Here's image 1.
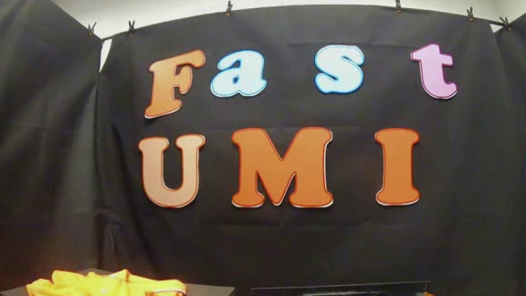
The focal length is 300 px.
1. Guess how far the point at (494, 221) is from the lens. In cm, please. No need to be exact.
88 centimeters
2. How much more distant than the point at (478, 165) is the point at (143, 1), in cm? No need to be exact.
69 centimeters
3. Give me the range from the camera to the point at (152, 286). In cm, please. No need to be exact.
48 centimeters
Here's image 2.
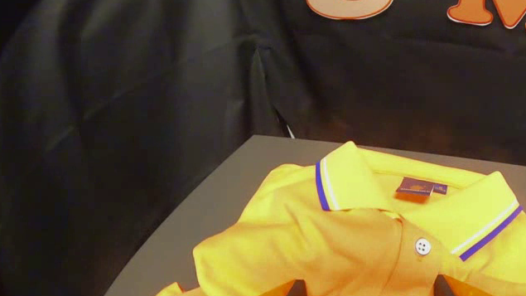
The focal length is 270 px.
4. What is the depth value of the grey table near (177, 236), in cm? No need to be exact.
28 centimeters
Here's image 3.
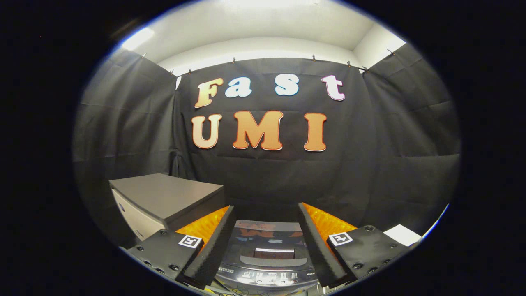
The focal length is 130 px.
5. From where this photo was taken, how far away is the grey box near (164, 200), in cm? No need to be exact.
29 centimeters
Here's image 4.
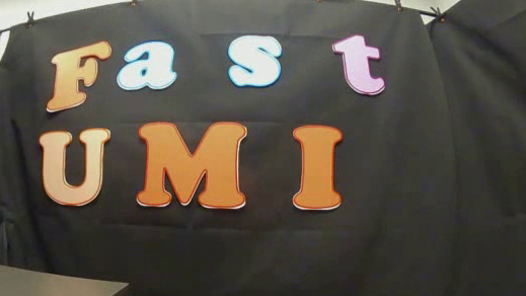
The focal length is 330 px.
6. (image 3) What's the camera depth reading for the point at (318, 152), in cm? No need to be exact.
96 centimeters
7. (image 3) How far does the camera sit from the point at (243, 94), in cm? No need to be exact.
107 centimeters
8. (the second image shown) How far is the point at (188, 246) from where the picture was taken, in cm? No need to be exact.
26 centimeters
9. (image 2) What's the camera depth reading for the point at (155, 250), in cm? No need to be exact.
27 centimeters
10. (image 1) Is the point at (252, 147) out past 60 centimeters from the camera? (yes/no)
Yes
